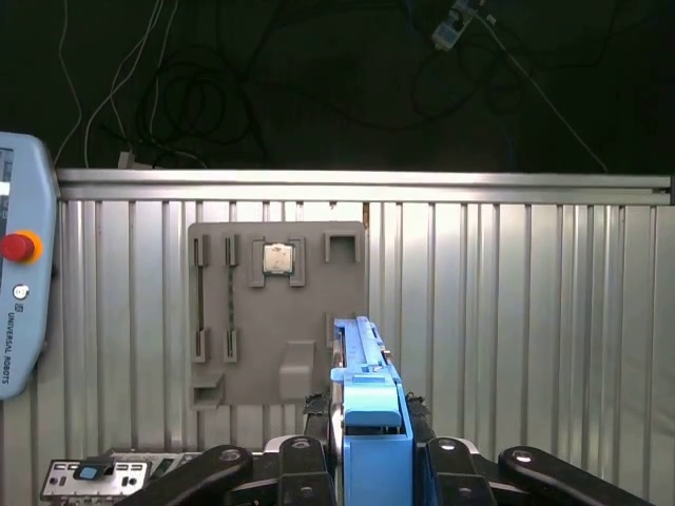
Give me the direct distance from the point at 146,73 to the teach pendant at pixel 21,275.
a) 1.5 m
b) 1.1 m
c) 0.7 m
Answer: b) 1.1 m
the camera and the grey fixture plate at pixel 276,317 more than 0.7 m apart?
a) No
b) Yes
Answer: a) No
please estimate depth for the point at 146,73
a) 1.3 m
b) 2.6 m
Answer: a) 1.3 m
What depth would a depth sensor at the camera report for the teach pendant at pixel 21,275?
a) 1.0 m
b) 0.5 m
Answer: b) 0.5 m
Who's closer to the camera, the point at 546,120 or the point at 409,414?
a) the point at 409,414
b) the point at 546,120
Answer: a) the point at 409,414
Which one is closer up, the point at 304,323 or the point at 149,123?
a) the point at 149,123
b) the point at 304,323
Answer: b) the point at 304,323
What's the camera depth reading for the point at 75,26?
a) 1.3 m
b) 2.6 m
Answer: a) 1.3 m
Tell me the distance between the point at 75,26 and the grey fixture plate at pixel 276,317.
a) 0.8 m
b) 1.4 m
Answer: b) 1.4 m
